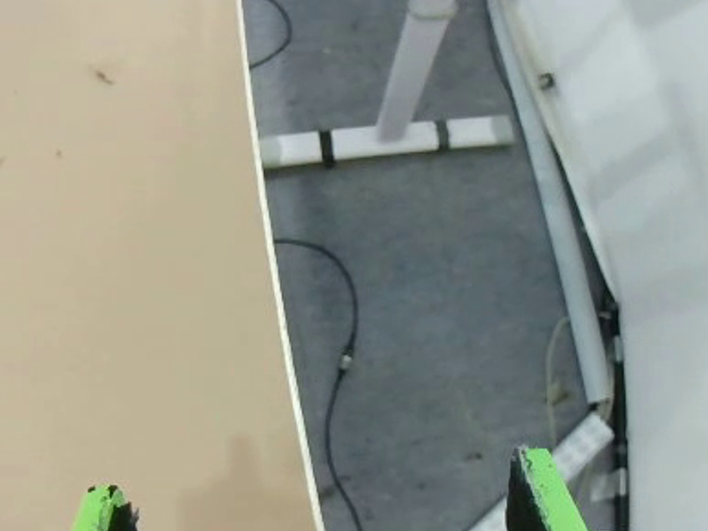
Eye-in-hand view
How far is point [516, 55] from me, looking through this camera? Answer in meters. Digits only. 1.352
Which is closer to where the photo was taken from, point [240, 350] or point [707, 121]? point [240, 350]
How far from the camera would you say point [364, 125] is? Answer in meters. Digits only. 1.289
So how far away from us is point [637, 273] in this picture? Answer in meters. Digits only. 1.062
